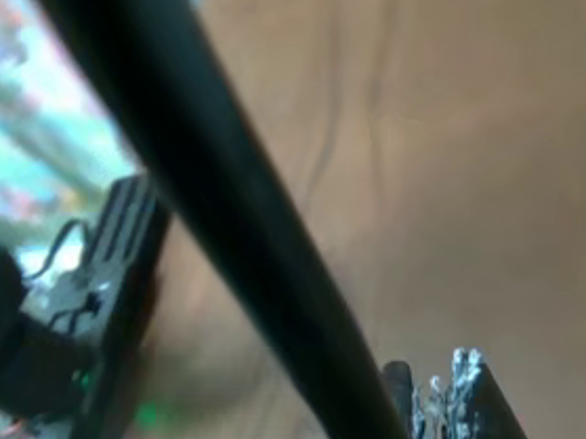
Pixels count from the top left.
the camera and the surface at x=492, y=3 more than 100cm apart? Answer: No.
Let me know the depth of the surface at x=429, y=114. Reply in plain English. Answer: The surface at x=429, y=114 sits about 55cm away.
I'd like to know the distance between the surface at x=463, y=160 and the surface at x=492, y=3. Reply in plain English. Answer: The distance is about 19cm.
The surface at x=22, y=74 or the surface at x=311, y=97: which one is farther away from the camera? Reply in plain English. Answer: The surface at x=22, y=74 is further.
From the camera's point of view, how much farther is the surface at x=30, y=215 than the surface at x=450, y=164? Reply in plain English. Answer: 90cm behind.
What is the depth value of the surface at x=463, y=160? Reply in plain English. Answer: 50cm, roughly.
